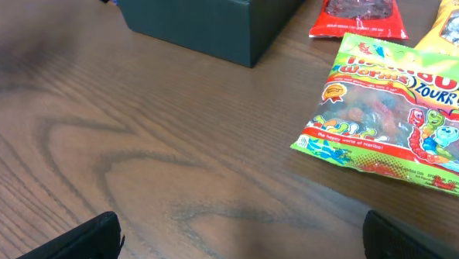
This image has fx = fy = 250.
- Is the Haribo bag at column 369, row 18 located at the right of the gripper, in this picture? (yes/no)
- Yes
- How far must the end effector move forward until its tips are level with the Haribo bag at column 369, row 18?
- 26.4 centimetres more.
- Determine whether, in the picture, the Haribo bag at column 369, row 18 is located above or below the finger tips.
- In the picture, the Haribo bag at column 369, row 18 is above the finger tips.
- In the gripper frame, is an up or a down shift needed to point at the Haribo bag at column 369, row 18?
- It's up.
